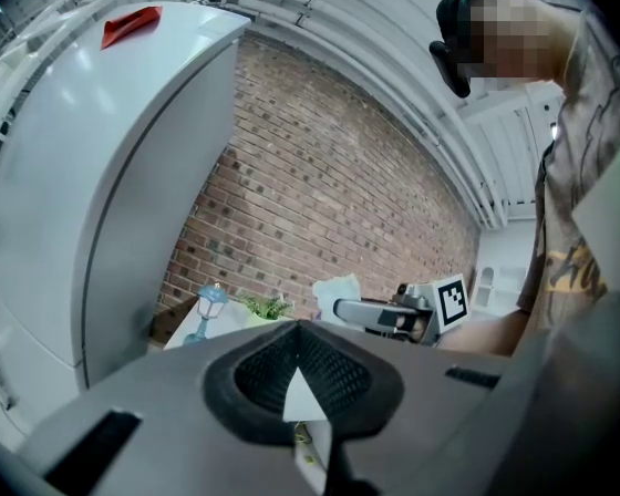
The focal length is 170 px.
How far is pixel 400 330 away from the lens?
0.629ft

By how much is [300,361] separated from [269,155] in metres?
0.900

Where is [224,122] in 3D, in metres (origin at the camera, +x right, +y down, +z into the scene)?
(-0.305, -0.460, 0.471)

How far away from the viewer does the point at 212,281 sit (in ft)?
2.341

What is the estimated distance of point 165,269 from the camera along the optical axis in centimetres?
56.0

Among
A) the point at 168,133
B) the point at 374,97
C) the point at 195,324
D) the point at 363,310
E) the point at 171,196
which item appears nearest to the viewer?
the point at 363,310

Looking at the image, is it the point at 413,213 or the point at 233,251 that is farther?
the point at 413,213

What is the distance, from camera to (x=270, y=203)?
80.0 cm

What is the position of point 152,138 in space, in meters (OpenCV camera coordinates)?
(-0.292, -0.206, 0.198)

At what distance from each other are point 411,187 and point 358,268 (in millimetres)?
836

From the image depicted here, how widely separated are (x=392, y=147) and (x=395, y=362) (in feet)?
4.887

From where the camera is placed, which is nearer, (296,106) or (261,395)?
(261,395)

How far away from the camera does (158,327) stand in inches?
23.87

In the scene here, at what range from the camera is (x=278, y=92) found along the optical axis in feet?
2.496

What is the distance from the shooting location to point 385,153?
1.103m

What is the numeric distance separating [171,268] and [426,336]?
0.911 m

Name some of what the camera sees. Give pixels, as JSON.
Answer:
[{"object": "tall white fridge", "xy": [96, 181]}]

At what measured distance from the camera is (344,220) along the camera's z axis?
97.9 cm
